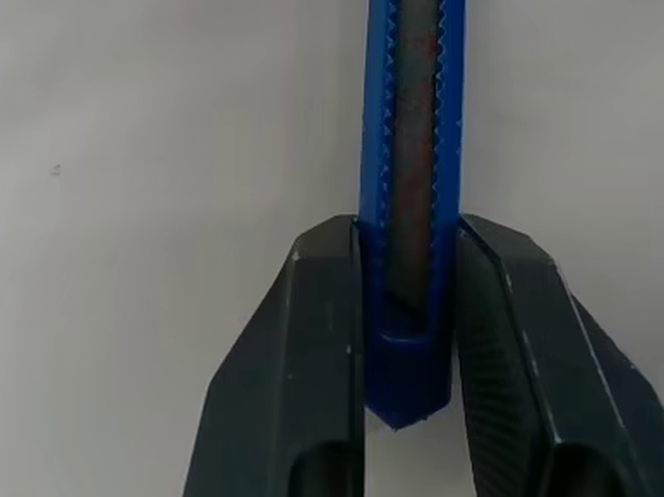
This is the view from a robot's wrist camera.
Prompt: Determine whether pixel (235, 388) or pixel (429, 377) is closer to the camera.
Response: pixel (235, 388)

